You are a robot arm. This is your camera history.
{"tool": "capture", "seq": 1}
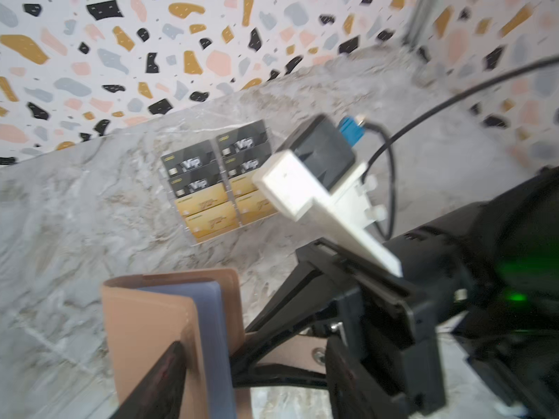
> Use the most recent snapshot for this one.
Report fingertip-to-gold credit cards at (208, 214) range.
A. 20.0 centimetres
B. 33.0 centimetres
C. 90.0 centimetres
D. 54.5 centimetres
B. 33.0 centimetres
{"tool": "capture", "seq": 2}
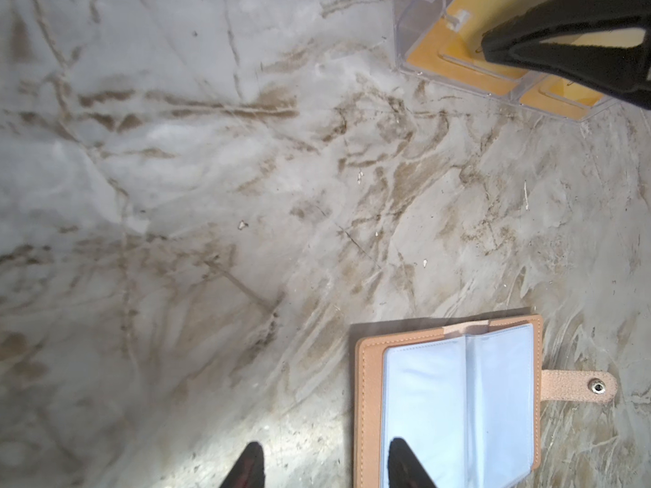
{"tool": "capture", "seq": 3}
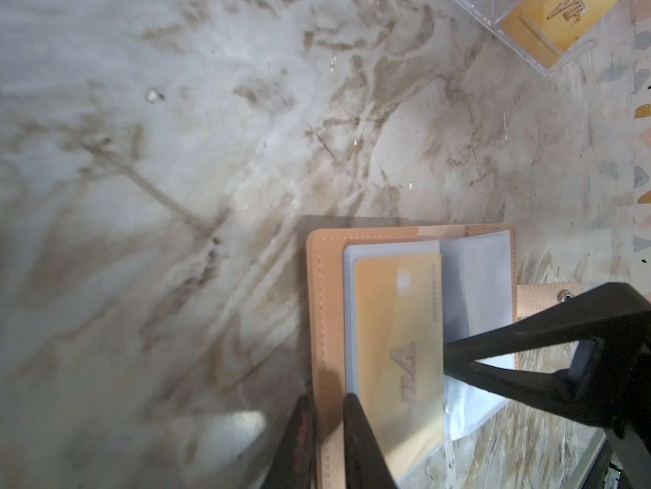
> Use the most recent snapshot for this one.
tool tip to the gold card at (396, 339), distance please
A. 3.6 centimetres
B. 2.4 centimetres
A. 3.6 centimetres
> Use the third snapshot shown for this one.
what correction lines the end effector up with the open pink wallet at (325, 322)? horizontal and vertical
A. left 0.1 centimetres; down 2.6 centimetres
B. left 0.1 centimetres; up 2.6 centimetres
B. left 0.1 centimetres; up 2.6 centimetres
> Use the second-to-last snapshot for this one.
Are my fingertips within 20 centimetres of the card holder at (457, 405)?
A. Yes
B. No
A. Yes
